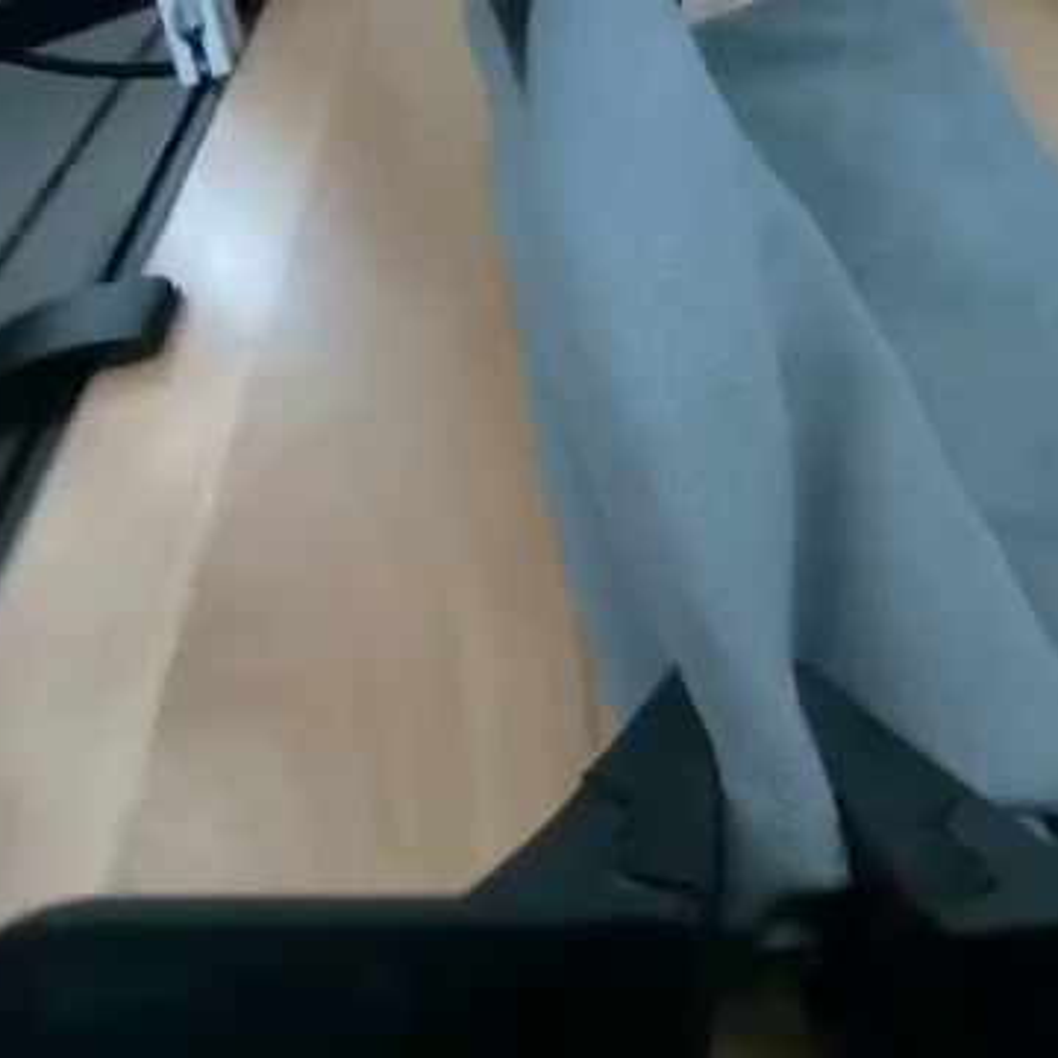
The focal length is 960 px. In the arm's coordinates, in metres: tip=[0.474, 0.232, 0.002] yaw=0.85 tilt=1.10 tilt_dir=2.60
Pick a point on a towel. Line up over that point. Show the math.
Towel: pixel (747, 501)
Where the gripper would land: (752, 696)
Offset right in the image ~ 0.004 m
Offset up in the image ~ 0.013 m
Image right, in the arm's axes = (cos(yaw), sin(yaw)) = (cos(0.85), sin(0.85)) = (0.660, 0.751)
Image up, in the arm's axes = (-sin(yaw), cos(yaw)) = (-0.751, 0.660)
Move = offset right * image right + offset up * image up = 0.004 * (0.660, 0.751) + 0.013 * (-0.751, 0.660) = (-0.007, 0.012) m
New position = tip + move = (0.474, 0.232) + (-0.007, 0.012) = (0.467, 0.244) m
Length of the move = sqrt((-0.007)**2 + 0.012**2) = 0.014 m
Lined up to begin with (within 0.02 m)? 0.014 < 0.02, so yes
